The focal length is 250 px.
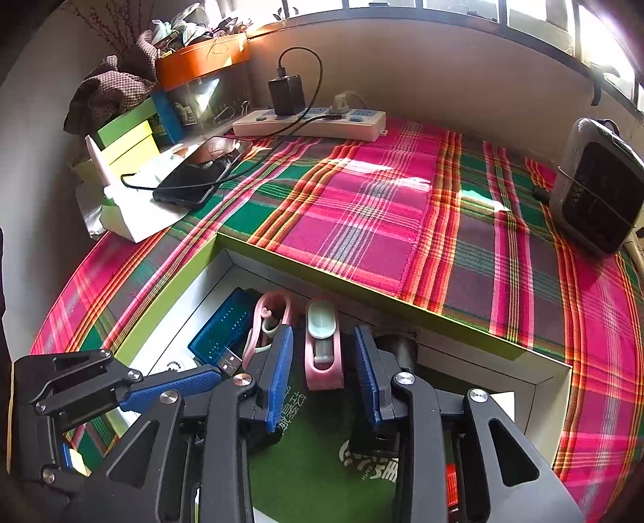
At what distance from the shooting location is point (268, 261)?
0.151m

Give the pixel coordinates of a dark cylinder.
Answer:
[397, 348]

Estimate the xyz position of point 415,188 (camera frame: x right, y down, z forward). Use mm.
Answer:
(95, -81, 224)

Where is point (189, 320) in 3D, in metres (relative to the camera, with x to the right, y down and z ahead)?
(-0.095, 0.037, 0.160)

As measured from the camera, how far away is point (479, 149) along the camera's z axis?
27.9 centimetres

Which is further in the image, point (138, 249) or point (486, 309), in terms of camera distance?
point (138, 249)

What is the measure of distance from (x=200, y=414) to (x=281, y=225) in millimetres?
168

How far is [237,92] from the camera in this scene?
0.453 meters

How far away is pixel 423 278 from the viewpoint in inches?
6.37

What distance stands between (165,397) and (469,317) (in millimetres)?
169

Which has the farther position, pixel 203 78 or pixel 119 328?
pixel 203 78

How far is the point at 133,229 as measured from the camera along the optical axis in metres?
0.200

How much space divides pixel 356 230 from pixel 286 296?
0.087m

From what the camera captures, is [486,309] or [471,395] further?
[486,309]

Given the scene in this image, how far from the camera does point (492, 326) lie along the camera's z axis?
0.433 feet

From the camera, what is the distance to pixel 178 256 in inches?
8.16

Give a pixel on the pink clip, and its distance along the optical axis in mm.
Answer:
[322,350], 119 mm

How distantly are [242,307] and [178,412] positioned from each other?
8.7cm

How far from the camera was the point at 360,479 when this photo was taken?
0.299 feet
